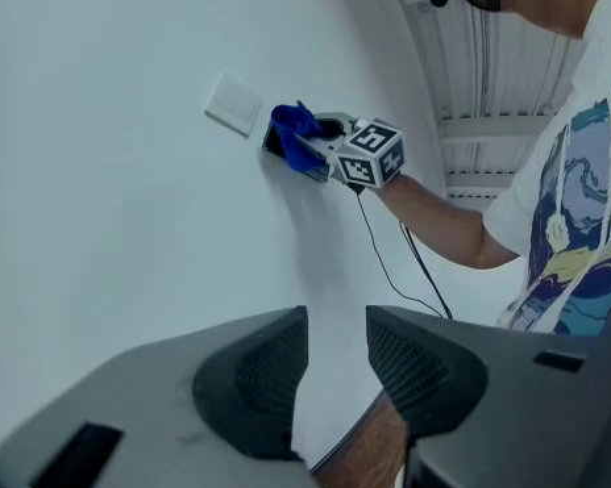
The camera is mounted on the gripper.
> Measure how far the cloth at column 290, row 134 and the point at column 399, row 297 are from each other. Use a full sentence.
A straight line from the cloth at column 290, row 134 to the point at column 399, row 297 would be 1112 mm long.
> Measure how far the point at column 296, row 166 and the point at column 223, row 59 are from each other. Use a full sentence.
A straight line from the point at column 296, row 166 to the point at column 223, row 59 would be 252 mm long.
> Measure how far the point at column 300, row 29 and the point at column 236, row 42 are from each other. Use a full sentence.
A straight line from the point at column 300, row 29 to the point at column 236, row 42 would be 244 mm long.
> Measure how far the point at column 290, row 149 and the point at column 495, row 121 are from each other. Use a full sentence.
A straight line from the point at column 290, row 149 to the point at column 495, row 121 would be 2991 mm long.
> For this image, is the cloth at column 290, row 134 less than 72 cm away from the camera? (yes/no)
yes
